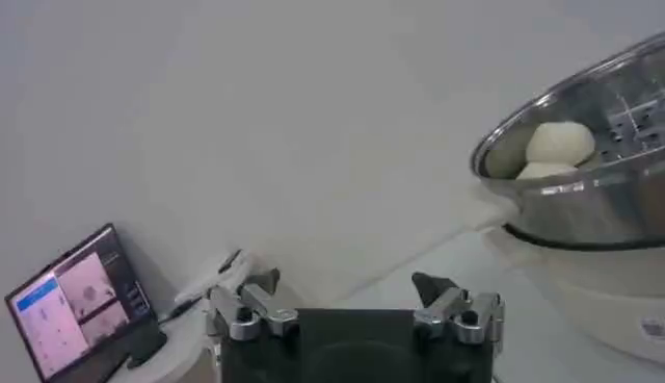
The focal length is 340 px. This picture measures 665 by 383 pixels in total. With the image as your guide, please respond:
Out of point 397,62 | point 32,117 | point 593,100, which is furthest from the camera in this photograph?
point 32,117

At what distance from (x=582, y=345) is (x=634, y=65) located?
32.8 centimetres

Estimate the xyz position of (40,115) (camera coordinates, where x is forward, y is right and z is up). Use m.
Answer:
(0.797, -0.680, 0.180)

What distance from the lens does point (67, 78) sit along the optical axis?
766mm

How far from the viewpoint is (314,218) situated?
77.1 cm

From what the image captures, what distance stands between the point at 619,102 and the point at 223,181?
70.1 cm

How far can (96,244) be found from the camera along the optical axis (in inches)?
31.31

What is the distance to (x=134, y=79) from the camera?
29.30 inches

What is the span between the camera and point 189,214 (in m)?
0.808

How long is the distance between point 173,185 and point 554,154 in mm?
744

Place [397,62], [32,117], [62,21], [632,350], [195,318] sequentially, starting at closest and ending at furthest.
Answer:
[632,350]
[195,318]
[397,62]
[62,21]
[32,117]

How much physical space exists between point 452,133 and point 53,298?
1.003 meters

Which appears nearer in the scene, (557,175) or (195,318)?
(557,175)

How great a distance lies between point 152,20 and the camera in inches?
27.76

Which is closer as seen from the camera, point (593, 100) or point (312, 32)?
point (593, 100)

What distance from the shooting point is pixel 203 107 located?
740mm

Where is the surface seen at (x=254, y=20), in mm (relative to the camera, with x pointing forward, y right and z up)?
(676, -151, 339)

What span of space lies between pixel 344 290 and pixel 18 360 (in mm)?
941

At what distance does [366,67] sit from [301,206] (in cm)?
32.3

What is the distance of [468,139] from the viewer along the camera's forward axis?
2.252 ft

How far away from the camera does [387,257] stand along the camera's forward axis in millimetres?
772

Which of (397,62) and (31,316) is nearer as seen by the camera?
(397,62)

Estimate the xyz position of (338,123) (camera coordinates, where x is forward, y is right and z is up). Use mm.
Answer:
(710, 16, 142)
